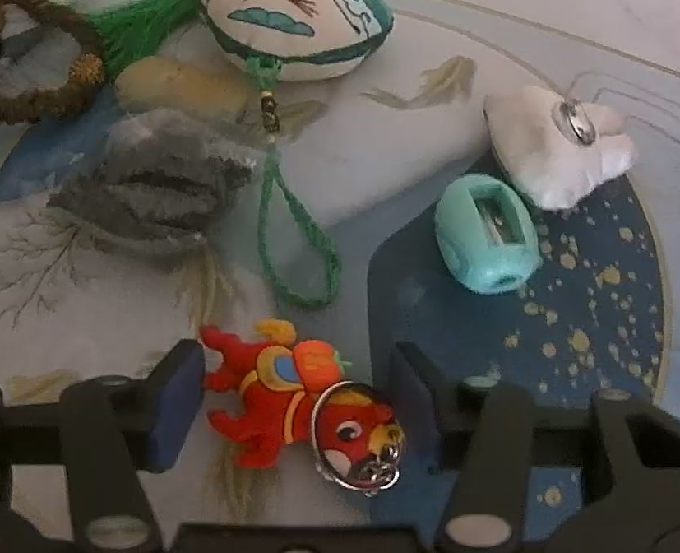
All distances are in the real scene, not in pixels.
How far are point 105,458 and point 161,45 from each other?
0.214 meters

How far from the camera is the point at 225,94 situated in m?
0.205

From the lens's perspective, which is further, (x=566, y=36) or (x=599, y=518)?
(x=566, y=36)

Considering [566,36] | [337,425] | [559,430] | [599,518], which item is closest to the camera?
[599,518]

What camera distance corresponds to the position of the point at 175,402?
0.353 feet

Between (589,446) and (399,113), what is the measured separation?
16.7 cm

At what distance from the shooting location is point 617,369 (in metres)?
0.179

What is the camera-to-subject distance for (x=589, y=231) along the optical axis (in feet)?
0.672

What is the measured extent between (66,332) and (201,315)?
0.141 ft

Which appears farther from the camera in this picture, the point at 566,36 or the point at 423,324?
the point at 566,36

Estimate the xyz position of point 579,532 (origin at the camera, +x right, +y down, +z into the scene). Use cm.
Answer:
(2.6, 2.8, 5.8)

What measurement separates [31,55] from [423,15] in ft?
0.586

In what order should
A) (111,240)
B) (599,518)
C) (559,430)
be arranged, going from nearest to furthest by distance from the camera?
(599,518) < (559,430) < (111,240)

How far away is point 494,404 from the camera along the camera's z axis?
94mm

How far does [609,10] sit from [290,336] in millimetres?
246

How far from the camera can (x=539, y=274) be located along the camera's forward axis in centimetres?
19.5

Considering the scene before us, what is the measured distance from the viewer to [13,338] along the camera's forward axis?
0.564ft

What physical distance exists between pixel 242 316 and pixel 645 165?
16.7 cm

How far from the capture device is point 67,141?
0.210 m

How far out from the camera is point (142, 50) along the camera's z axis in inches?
9.30

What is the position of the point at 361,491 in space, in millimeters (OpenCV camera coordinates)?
(6, 55, 151)

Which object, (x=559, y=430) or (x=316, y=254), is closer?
(x=559, y=430)

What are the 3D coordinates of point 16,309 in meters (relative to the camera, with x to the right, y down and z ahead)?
(-0.103, 0.013, 0.177)
